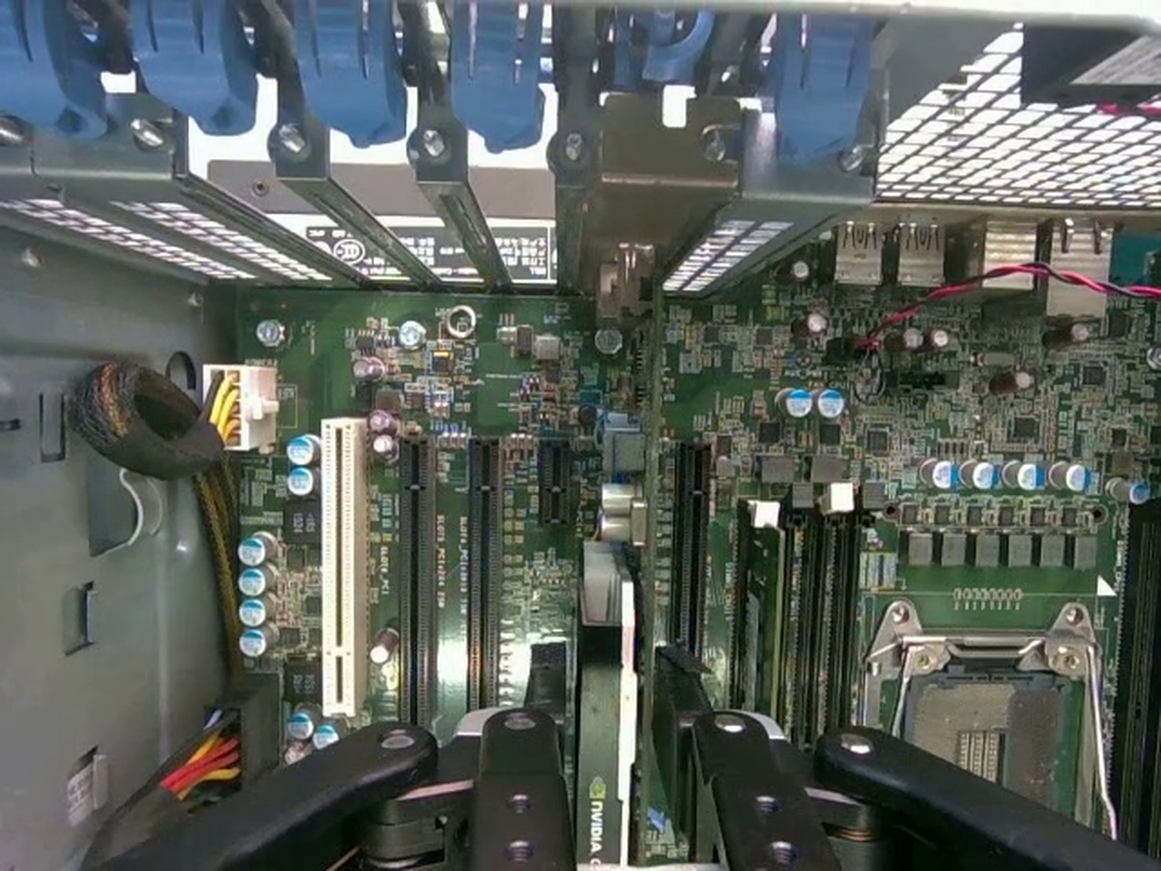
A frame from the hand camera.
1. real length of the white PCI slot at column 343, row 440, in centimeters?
About 8.5 centimeters.
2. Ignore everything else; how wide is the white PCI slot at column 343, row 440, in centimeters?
About 1.3 centimeters.
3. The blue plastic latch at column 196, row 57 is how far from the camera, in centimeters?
About 8.8 centimeters.
